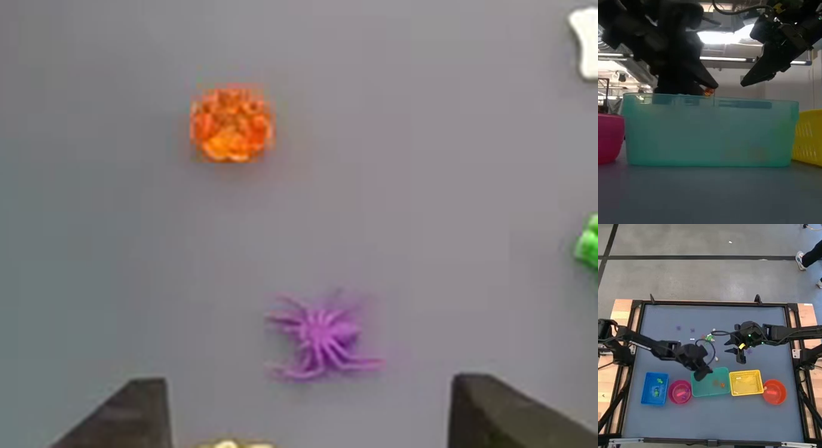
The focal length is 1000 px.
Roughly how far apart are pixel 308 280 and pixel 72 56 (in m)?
0.108

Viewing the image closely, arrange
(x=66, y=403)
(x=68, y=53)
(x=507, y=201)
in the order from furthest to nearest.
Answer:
(x=68, y=53) > (x=507, y=201) > (x=66, y=403)

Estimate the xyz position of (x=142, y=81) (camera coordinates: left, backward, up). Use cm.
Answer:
(4.9, -30.6, 4.4)

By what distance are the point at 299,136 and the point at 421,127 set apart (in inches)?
1.43

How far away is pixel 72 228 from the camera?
0.911ft

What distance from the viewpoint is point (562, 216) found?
0.286 metres

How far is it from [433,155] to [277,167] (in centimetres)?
4.6

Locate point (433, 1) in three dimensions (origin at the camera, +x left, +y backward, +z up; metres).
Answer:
(-0.042, -0.328, 0.071)

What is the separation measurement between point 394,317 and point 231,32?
11.0 centimetres

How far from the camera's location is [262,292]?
0.882 ft

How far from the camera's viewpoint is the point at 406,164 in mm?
293

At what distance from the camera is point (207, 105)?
29.5 cm

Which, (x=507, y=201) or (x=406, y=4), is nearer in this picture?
(x=507, y=201)

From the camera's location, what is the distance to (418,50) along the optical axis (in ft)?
1.037

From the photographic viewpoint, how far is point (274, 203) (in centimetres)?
28.4

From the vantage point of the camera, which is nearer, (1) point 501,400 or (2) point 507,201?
(1) point 501,400

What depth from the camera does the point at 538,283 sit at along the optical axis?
10.78 inches

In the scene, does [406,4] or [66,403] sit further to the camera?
[406,4]

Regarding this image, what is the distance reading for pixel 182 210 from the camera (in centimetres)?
28.2

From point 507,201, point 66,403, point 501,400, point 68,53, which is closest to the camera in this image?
point 501,400

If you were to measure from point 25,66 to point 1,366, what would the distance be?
0.103 meters

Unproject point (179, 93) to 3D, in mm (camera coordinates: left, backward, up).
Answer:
(37, -304, 40)

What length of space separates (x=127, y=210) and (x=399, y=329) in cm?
8.3
